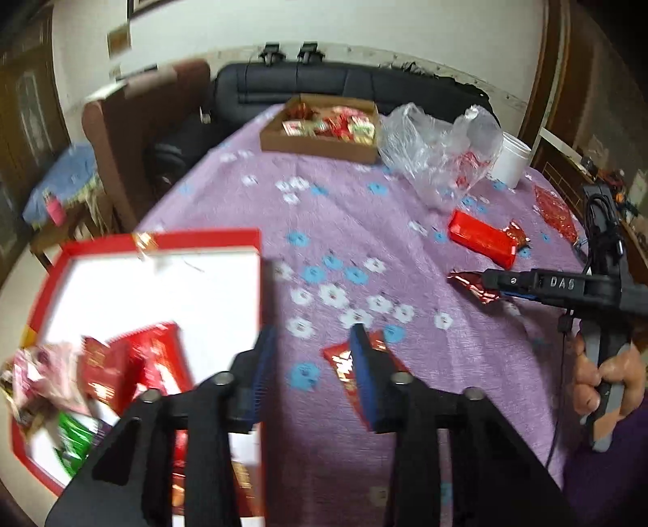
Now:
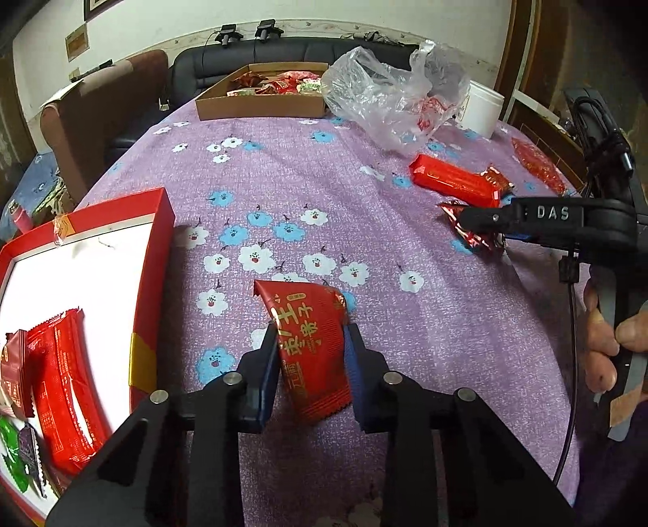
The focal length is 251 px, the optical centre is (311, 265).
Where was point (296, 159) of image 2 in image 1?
[357, 208]
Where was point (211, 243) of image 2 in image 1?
[295, 279]
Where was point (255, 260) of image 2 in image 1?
[333, 296]
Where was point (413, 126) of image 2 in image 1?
[452, 182]
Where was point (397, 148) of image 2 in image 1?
[438, 206]
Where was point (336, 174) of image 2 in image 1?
[391, 227]
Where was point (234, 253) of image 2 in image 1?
[315, 290]
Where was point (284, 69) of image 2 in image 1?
[334, 103]
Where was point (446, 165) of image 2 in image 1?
[476, 222]
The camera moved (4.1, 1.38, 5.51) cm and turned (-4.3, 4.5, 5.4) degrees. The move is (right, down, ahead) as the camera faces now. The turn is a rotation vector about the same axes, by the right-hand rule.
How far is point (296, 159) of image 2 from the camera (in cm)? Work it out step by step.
In image 1: (357, 208)
Lens distortion: too large to triangulate
Estimated depth ≈ 24.2 cm
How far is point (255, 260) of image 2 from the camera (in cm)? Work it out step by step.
In image 1: (333, 296)
Lens distortion: small
With the camera's turn undone = (333, 296) rotated by (4.3, -4.5, -5.4) degrees = (315, 276)
Shift in x = 315 - 255 = 60 px
Pixels from centre = 315 - 311 = 4 px
Depth = (focal length × move right - pixels from centre × move ahead) / shift = (251 × 4.1 - 4 × 5.51) / 60 = (1029.1 - 22.04) / 60 = 1007.06 / 60 = 16.8 cm
